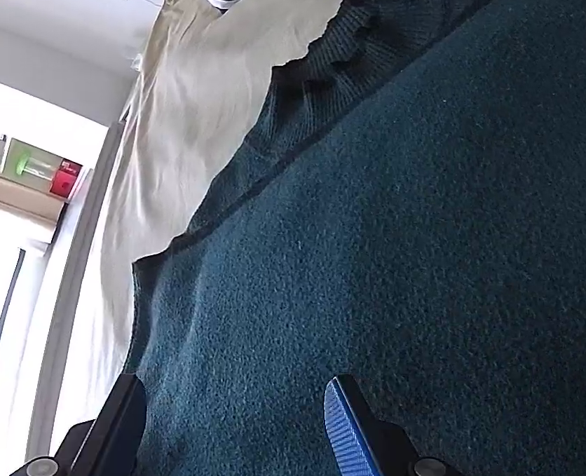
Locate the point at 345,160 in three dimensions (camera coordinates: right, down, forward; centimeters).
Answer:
(2.4, -3.4, 19.2)

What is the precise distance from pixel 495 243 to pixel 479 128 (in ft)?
0.14

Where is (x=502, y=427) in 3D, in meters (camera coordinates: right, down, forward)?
(0.056, 0.047, 0.095)

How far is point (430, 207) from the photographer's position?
0.14 metres

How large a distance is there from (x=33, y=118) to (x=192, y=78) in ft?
4.99

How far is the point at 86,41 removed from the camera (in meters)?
1.69

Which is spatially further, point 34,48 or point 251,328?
point 34,48

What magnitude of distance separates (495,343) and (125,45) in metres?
2.04

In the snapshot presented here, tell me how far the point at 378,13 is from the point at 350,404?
0.20m

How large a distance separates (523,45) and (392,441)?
0.14 m

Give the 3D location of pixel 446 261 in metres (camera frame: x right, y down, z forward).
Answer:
(0.048, 0.006, 0.130)

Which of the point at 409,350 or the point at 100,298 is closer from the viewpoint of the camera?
the point at 409,350

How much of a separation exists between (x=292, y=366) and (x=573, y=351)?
110 millimetres

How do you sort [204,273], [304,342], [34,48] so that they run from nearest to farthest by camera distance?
1. [304,342]
2. [204,273]
3. [34,48]

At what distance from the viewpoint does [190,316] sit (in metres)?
0.26

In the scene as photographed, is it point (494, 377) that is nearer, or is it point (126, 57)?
point (494, 377)

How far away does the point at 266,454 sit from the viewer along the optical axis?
0.16 m

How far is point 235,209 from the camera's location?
27.0cm

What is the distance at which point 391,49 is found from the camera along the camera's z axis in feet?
0.66

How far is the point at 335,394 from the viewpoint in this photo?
105 mm

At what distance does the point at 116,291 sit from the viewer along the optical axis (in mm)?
413

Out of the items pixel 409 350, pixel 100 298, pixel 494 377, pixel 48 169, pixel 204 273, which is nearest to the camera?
pixel 494 377

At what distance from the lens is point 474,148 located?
13.7 cm
